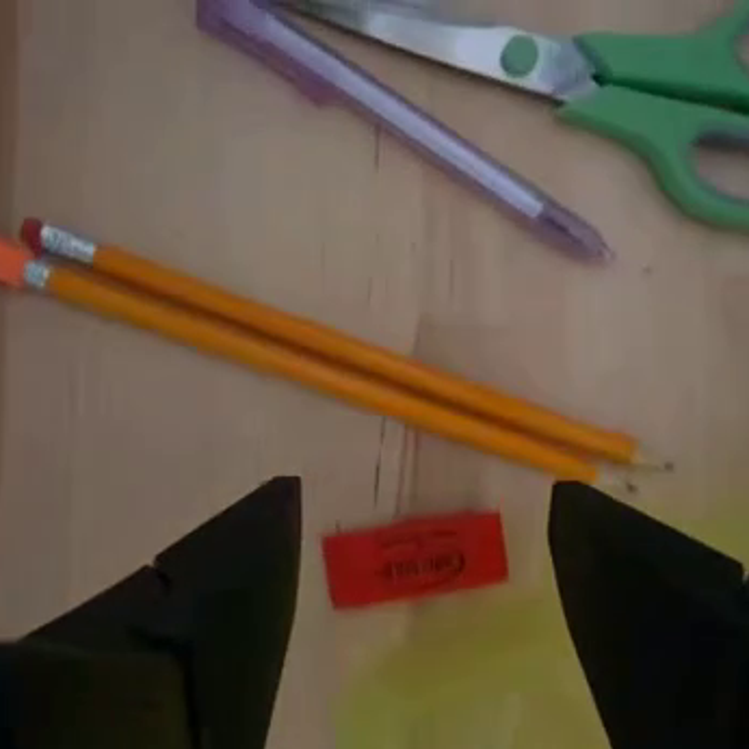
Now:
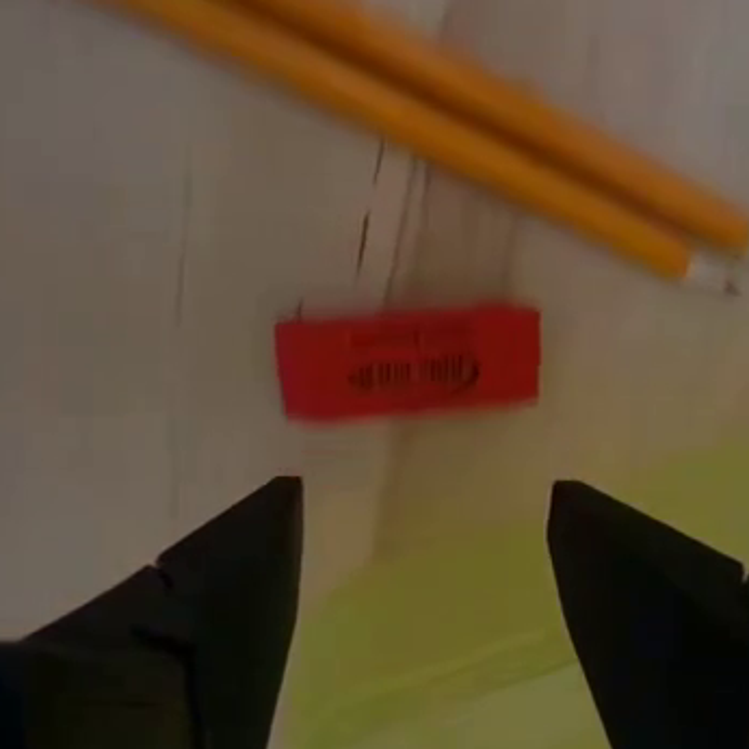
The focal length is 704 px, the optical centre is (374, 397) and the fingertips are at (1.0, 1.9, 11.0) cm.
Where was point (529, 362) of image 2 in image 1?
[498, 551]
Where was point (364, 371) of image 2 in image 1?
[386, 567]
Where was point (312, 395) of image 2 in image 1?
[351, 588]
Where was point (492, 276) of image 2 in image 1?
[466, 496]
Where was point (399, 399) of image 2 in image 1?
[411, 587]
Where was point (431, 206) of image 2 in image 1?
[420, 454]
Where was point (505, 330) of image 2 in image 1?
[478, 530]
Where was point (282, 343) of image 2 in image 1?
[327, 551]
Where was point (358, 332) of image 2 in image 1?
[378, 539]
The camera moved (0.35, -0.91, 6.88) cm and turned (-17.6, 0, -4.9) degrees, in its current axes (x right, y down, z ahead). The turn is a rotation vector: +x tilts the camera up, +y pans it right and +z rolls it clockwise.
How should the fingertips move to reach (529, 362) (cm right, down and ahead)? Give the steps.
Match in image 1: (498, 551)
Lens distortion: small
With the camera's turn undone = (498, 551) rotated by (17.6, 0, 4.9) degrees = (491, 342)
Parallax in x = 491 - 529 = -38 px
Pixels from centre = 491 - 374 = 117 px
Depth = (focal length * move right - pixels from centre * move ahead) / parallax = (704 * 0.35 - 117 * 6.88) / (-38) = (246.4 - 804.96) / (-38) = -558.56 / (-38) = 14.7 cm
Right of the camera = (x - centre x) * depth / focal length = (529 - 374) * 14.7 / 704 = 3.2 cm
Down from the camera = (y - centre y) * depth / focal length = (362 - 397) * 14.7 / 704 = -0.7 cm
From the fingertips = (right, down, depth) - fingertips = (3.2, -0.7, 14.7) - (1.0, 1.9, 11.0) = (2.2, -2.6, 3.7) cm
Between the fingers? no
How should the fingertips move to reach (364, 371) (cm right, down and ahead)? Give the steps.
Match in image 1: (386, 567)
Lens distortion: small
With the camera's turn undone = (386, 567) rotated by (17.6, 0, 4.9) degrees = (381, 348)
Parallax in y = 348 - 371 = -23 px
Pixels from centre = 348 - 397 = -49 px
Depth = (focal length * move down - pixels from centre * move ahead) / parallax = (704 * (-0.91) - (-49) * 6.88) / (-23) = (-640.64 - (-337.12)) / (-23) = -303.52 / (-23) = 13.2 cm
Right of the camera = (x - centre x) * depth / focal length = (364 - 374) * 13.2 / 704 = -0.2 cm
Down from the camera = (y - centre y) * depth / focal length = (371 - 397) * 13.2 / 704 = -0.5 cm
From the fingertips = (right, down, depth) - fingertips = (-0.2, -0.5, 13.2) - (1.0, 1.9, 11.0) = (-1.2, -2.4, 2.2) cm
Between the fingers? no
